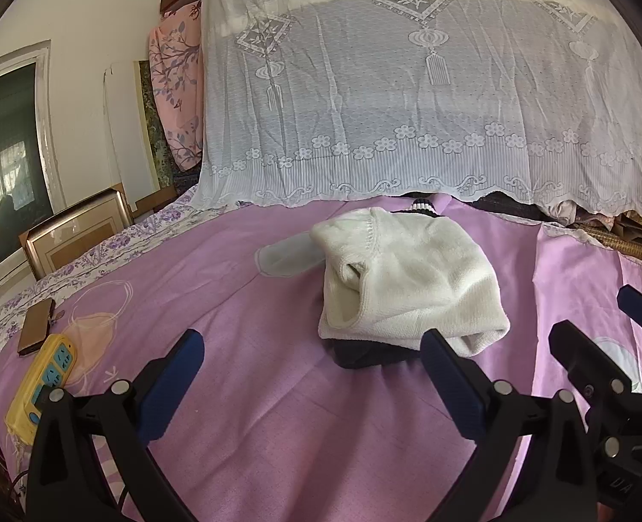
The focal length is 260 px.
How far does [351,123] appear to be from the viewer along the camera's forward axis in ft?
1.970

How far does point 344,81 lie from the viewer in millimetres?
555

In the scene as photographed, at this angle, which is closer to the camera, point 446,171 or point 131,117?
point 446,171

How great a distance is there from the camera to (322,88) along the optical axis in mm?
583

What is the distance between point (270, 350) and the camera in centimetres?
26.6

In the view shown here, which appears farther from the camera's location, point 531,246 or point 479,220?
point 479,220

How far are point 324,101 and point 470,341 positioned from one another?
0.639m

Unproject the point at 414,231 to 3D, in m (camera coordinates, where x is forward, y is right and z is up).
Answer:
(0.286, 0.106, 0.033)

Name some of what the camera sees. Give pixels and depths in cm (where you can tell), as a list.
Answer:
- white lace cloth (399, 106)
- white knit sweater (405, 277): 22.1 cm
- brown phone (36, 326)
- yellow power strip (34, 379)
- purple bedsheet (272, 405): 20.7 cm
- dark garment (365, 356): 23.9 cm

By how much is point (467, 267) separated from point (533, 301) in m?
0.189

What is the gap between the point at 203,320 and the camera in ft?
0.997

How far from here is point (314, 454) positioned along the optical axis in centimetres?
16.5

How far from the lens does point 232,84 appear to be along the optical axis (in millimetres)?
653

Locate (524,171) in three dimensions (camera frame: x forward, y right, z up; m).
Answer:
(0.481, 0.506, 0.218)

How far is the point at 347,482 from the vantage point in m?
0.141

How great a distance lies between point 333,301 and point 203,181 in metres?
0.740

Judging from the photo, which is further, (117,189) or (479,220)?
(117,189)

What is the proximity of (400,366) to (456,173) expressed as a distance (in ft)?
1.712
